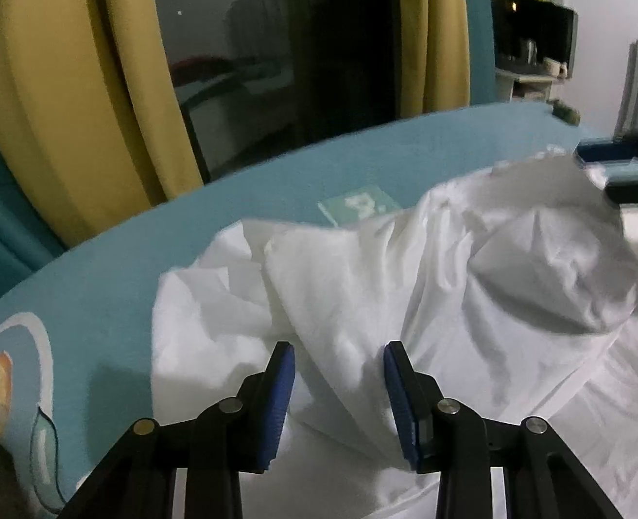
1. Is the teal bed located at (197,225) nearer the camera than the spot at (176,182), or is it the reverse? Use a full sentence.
Looking at the teal bed located at (197,225) and the spot at (176,182), the camera sits closer to the teal bed located at (197,225).
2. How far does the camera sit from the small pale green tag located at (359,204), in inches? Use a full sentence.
The small pale green tag located at (359,204) is at a depth of 10.7 in.
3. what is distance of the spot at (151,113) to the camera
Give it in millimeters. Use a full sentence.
Seen from the camera, the spot at (151,113) lies at a depth of 274 mm.
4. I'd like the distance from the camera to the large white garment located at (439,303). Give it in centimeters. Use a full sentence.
Relative to the camera, the large white garment located at (439,303) sits at a depth of 14.3 cm.
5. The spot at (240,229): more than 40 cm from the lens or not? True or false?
false
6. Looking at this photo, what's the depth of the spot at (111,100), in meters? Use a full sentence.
From the viewpoint of this photo, the spot at (111,100) is 0.262 m away.
